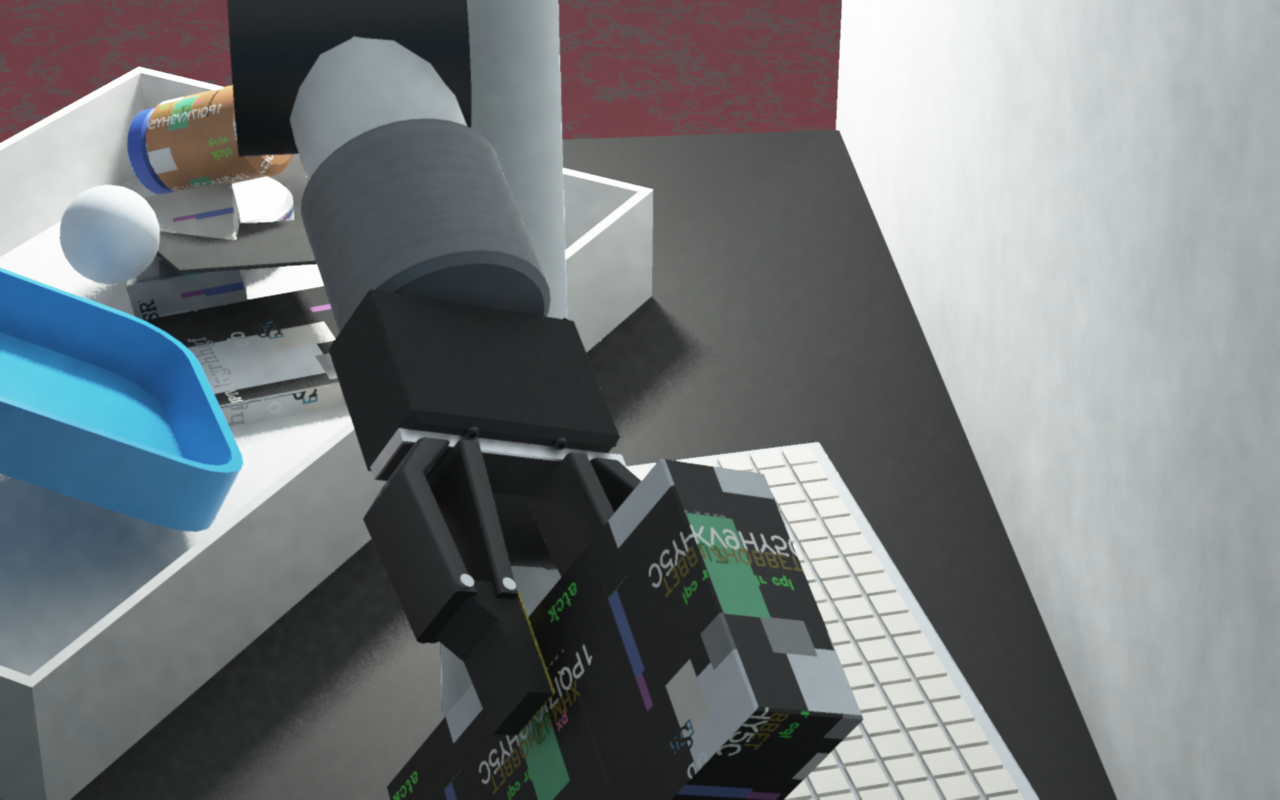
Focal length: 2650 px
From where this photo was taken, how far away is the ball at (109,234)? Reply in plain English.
Estimated at 1.56 m.
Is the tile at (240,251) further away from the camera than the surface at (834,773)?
yes
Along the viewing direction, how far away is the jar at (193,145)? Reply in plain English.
Somewhere near 1.66 m.
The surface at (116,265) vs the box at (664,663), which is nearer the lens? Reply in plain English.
The box at (664,663) is in front.
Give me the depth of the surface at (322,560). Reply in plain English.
Somewhere near 1.41 m.
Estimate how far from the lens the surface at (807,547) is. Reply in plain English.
1.41 m from the camera.
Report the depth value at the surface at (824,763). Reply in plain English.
Depth: 1.25 m.
